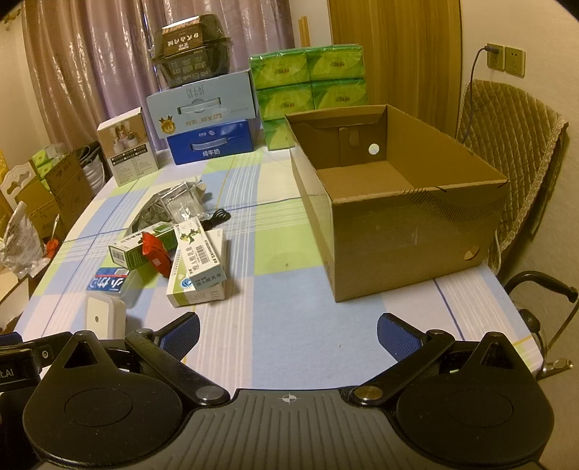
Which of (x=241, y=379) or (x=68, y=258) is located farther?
(x=68, y=258)

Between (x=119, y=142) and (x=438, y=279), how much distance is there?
0.765 meters

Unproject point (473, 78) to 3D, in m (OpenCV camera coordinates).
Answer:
(0.656, -0.607, 0.640)

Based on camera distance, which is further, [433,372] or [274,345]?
[274,345]

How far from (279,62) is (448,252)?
1.738ft

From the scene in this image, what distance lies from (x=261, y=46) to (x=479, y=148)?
4.126 feet

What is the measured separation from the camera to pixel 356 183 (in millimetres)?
486

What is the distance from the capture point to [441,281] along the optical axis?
0.290 metres

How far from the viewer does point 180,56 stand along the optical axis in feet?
1.579

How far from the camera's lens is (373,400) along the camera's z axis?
54mm

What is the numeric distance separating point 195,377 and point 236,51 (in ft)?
5.547

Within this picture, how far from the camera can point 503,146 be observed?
56.3cm

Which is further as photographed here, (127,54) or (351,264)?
(127,54)

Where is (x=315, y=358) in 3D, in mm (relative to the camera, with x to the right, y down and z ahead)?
(27, 105, 249)

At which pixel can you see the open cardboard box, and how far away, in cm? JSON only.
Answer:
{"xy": [405, 231], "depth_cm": 23.9}

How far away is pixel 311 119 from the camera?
0.466 meters

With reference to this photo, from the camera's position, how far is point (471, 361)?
6.1 centimetres

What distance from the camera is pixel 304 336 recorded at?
0.270 m
